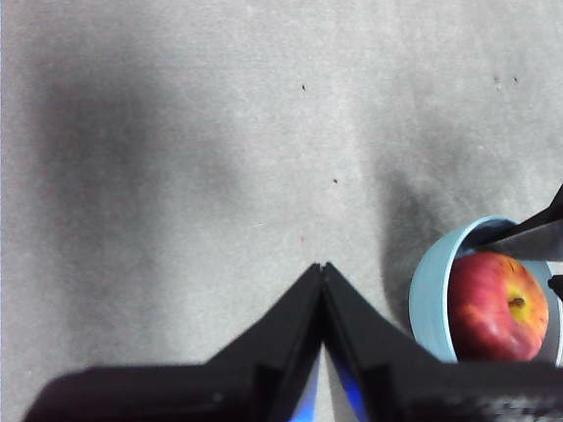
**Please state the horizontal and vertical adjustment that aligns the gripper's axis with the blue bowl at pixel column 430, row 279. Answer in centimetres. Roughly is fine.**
right by 6 cm, down by 8 cm

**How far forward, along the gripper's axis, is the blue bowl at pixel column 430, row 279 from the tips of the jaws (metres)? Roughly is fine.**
approx. 0.13 m

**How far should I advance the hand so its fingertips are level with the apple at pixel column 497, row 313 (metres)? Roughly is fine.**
approx. 0.11 m

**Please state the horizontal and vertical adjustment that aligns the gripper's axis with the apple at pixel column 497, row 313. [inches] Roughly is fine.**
right by 4 in, down by 4 in

